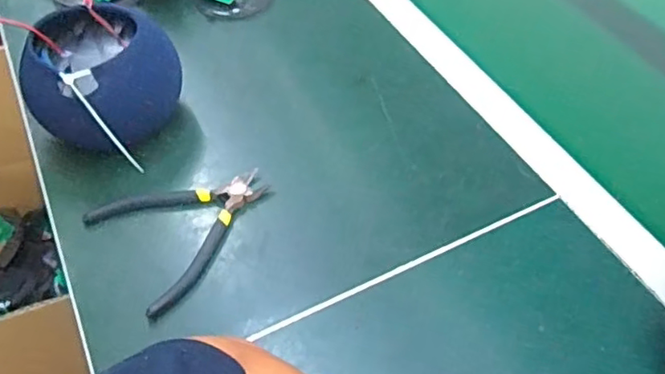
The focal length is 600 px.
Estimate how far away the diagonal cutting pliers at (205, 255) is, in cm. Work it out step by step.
Edges: (84, 222), (268, 186)
Real span across the line of sight ≈ 16.1 cm
Apparent span = √((268 - 84)² + (222 - 186)²) = 187 px
Distance from the camera = focal length · real span / apparent span = 600 · 16.1 / 187 = 51.7 cm
